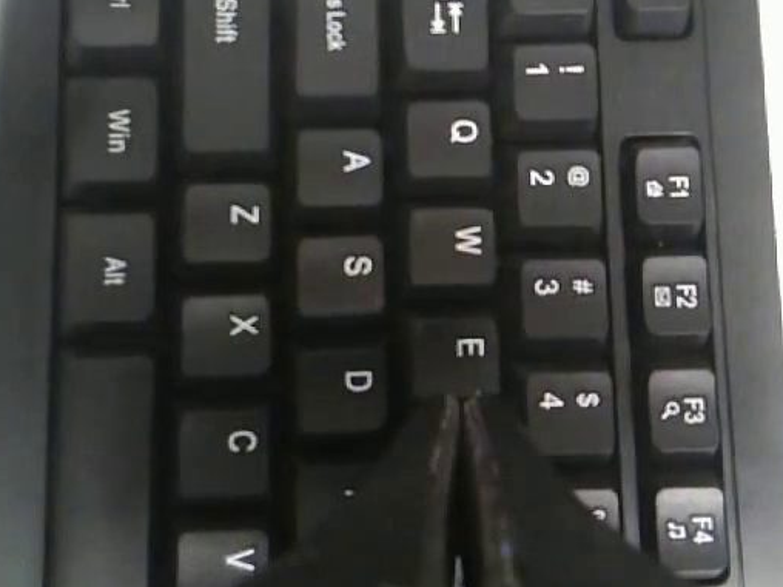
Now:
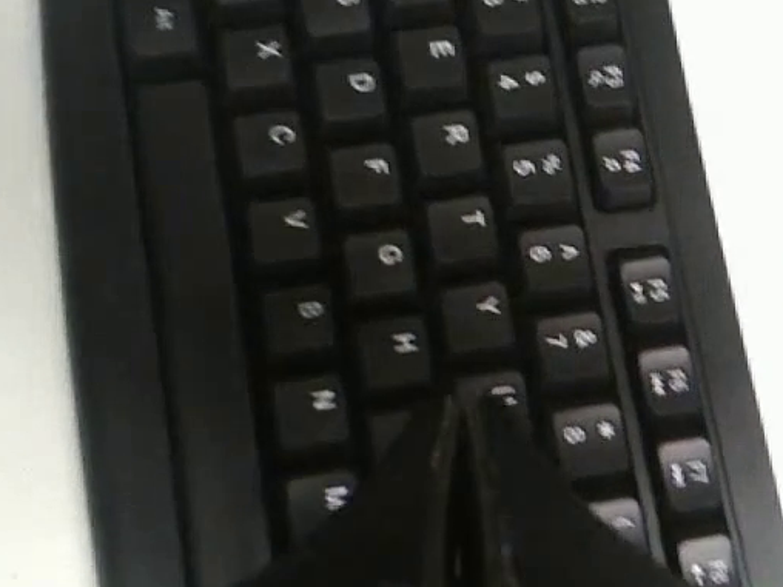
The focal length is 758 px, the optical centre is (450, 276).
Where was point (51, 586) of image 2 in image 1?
out of view
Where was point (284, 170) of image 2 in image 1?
[234, 488]
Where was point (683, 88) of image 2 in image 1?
[779, 424]
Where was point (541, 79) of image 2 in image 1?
[590, 396]
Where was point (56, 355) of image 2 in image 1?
out of view
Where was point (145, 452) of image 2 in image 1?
out of view
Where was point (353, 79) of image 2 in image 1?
[342, 370]
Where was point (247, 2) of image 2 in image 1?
[217, 252]
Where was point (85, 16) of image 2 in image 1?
[9, 242]
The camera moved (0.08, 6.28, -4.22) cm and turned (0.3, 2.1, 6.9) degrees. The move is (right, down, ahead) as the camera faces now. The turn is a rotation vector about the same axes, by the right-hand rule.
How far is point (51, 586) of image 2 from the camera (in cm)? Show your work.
In image 1: out of view, so can't triangulate
Depth ≈ 17.0 cm
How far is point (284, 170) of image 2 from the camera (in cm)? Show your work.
In image 1: (234, 488)
Lens distortion: small
With the camera's turn undone = (234, 488) rotated by (-0.3, -2.1, -6.9) degrees = (231, 521)
Parallax in y = 521 − 170 = 351 px
Pixels from centre = 521 − 276 = 245 px
Depth = (focal length × move down − pixels from centre × move ahead) / parallax = (758 × 6.28 − 245 × (-4.22)) / 351 = (4760.24 − (-1033.9)) / 351 = 5794.14 / 351 = 16.5 cm
